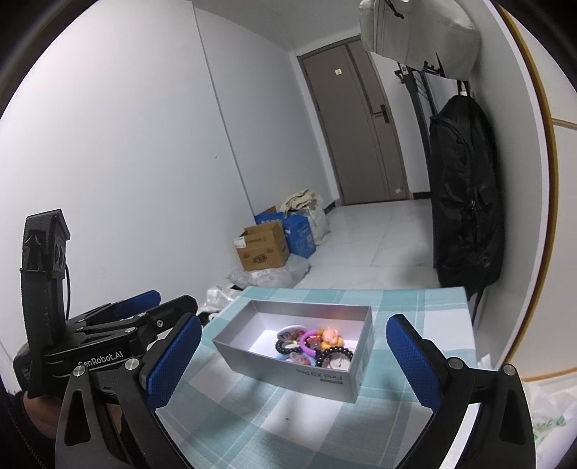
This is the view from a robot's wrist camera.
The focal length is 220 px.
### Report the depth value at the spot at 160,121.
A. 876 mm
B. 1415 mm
A

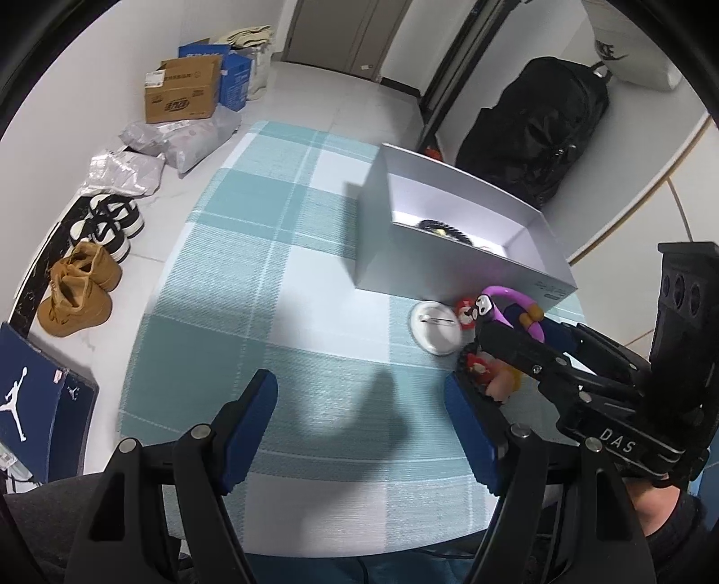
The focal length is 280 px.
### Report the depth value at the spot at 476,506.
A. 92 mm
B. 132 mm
B

